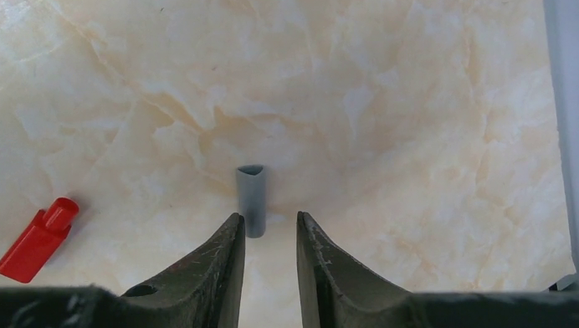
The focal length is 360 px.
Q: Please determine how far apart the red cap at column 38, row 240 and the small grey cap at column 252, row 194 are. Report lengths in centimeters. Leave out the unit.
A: 8.3
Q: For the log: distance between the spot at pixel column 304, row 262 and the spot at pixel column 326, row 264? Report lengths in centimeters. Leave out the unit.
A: 3.1
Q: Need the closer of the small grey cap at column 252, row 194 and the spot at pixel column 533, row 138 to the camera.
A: small grey cap at column 252, row 194
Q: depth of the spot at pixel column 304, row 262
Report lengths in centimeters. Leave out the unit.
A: 12.1
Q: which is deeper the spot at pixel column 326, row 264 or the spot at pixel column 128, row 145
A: spot at pixel column 128, row 145
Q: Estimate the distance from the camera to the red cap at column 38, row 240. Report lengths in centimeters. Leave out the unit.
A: 12.9
